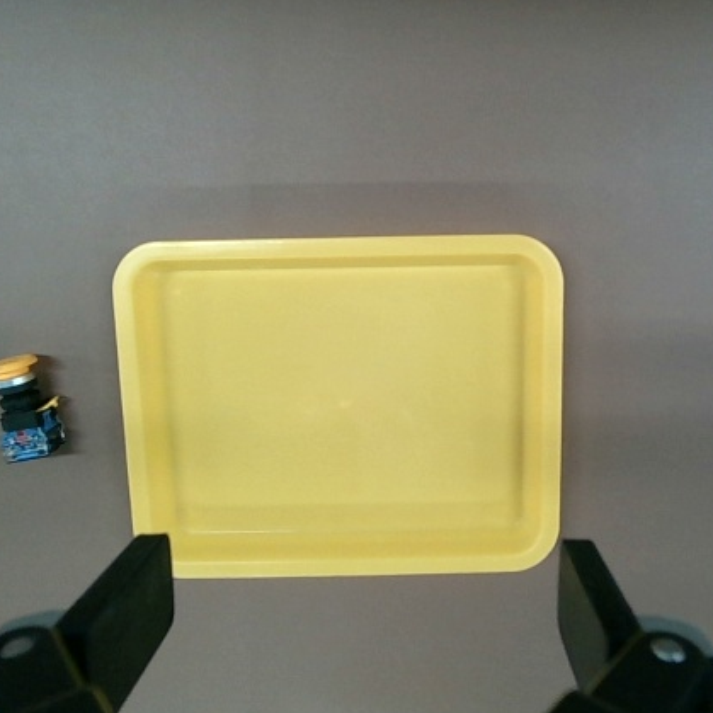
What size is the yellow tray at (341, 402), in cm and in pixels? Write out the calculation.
Actual size ~ 33.2 cm
Edge pixels: (125, 411), (561, 401)
Apparent size = sqrt((561 - 125)**2 + (411 - 401)**2) = 436 px
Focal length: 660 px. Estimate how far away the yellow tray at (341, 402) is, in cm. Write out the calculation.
Distance = focal length * actual size / apparent size = 660 * 33.2 / 436 = 50.3 cm
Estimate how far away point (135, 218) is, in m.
0.51
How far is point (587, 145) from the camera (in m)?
0.50
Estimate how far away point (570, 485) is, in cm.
53.9
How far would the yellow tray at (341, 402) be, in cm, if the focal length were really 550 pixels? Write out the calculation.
Distance = focal length * actual size / apparent size = 550 * 33.2 / 436 = 41.9 cm
